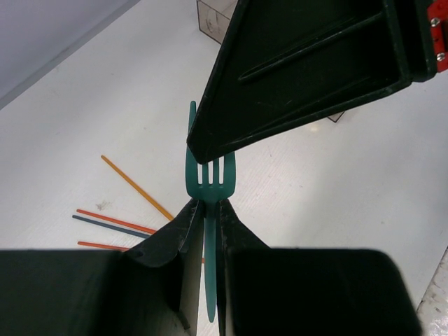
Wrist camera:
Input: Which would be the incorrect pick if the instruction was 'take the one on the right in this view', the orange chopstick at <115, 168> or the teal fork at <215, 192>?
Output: the orange chopstick
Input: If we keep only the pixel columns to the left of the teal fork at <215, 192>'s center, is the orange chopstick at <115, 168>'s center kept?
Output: yes
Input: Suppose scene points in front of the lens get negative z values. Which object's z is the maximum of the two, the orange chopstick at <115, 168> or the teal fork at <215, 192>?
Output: the teal fork
